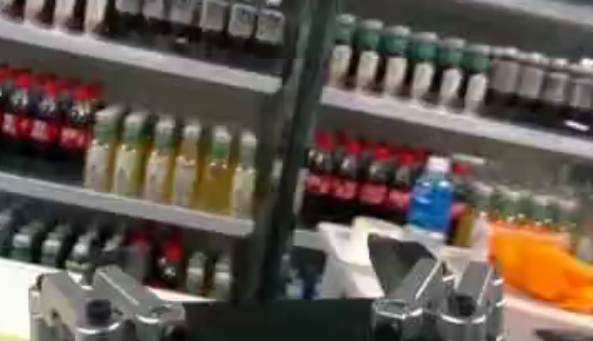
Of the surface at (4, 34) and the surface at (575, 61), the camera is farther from the surface at (575, 61).
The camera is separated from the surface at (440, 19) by 1.58m.
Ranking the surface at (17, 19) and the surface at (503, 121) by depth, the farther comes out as the surface at (503, 121).
